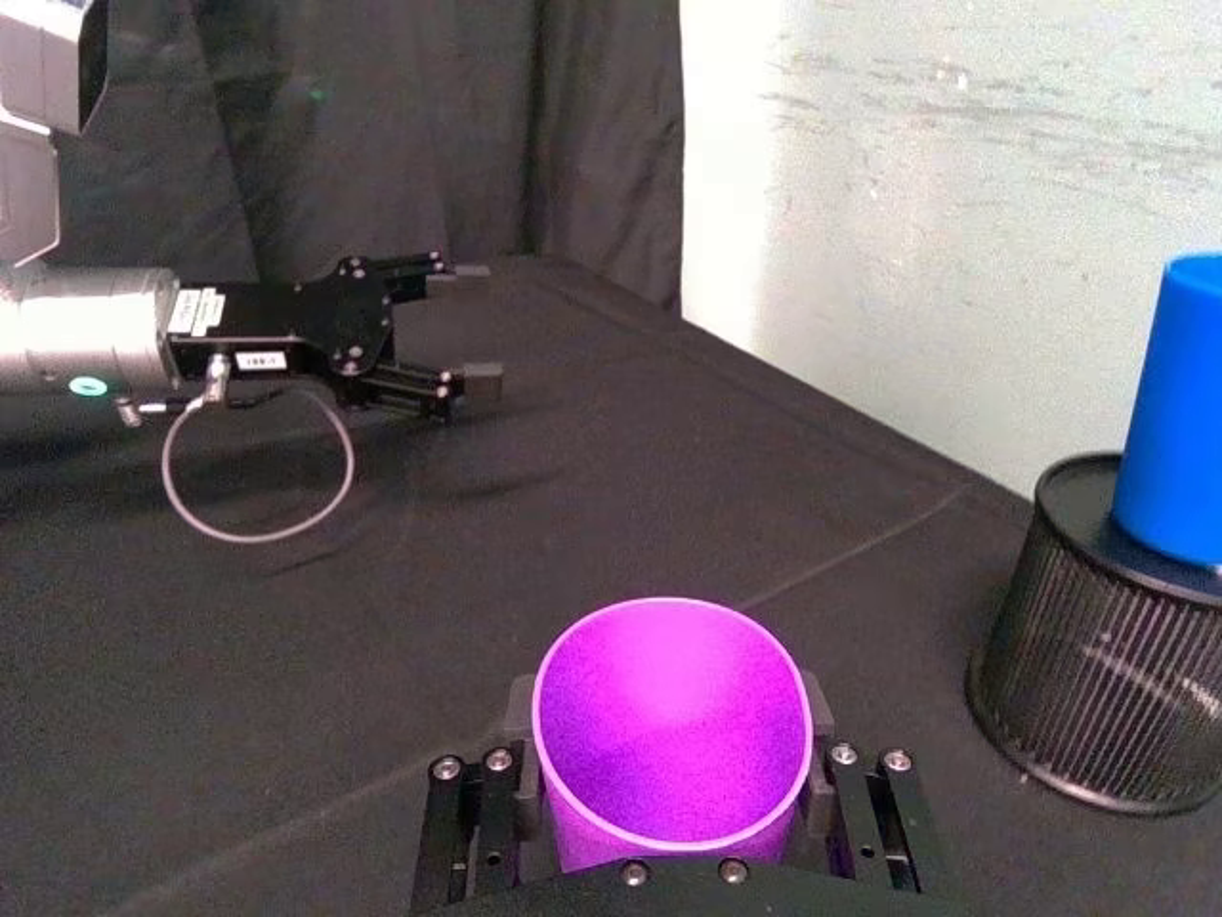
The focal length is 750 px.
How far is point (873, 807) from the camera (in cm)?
13.7
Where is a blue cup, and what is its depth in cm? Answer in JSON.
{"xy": [1169, 488], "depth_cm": 22.5}
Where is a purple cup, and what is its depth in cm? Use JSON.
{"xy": [673, 725], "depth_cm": 17.0}
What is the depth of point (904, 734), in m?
0.292
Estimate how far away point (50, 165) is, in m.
0.270
